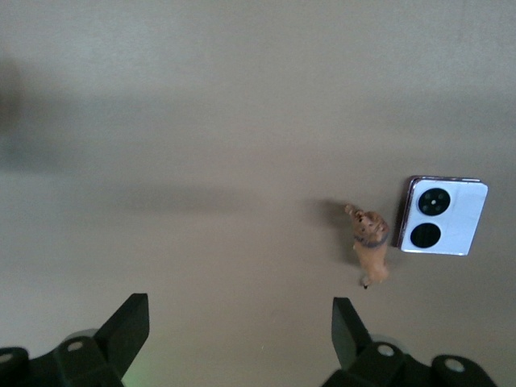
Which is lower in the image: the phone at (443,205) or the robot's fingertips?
The robot's fingertips
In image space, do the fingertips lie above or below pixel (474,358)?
Above
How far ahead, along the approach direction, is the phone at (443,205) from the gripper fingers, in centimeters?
Roughly 16.6 cm
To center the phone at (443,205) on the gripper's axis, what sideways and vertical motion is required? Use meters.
Right by 0.202 m, up by 0.038 m
